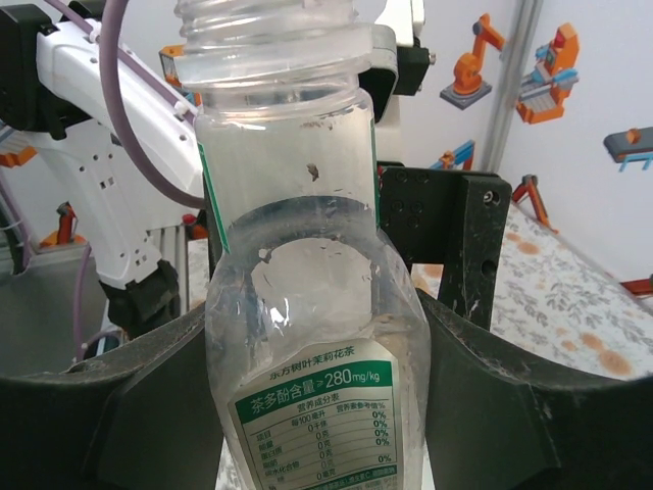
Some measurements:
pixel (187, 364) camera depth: 0.091 meters
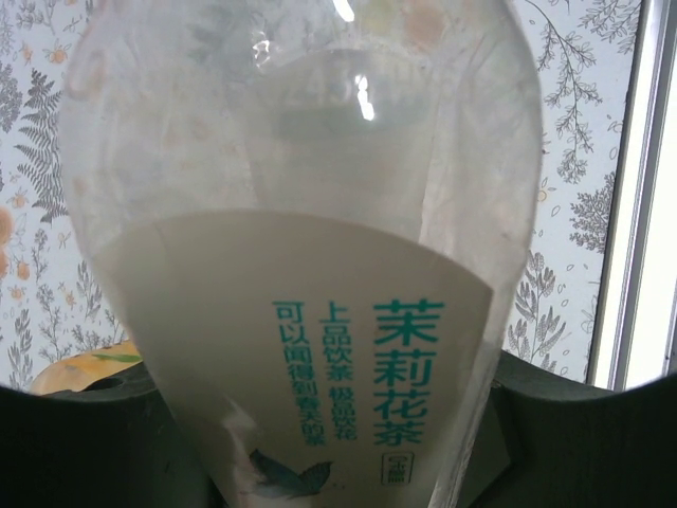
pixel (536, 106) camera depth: 0.288 meters
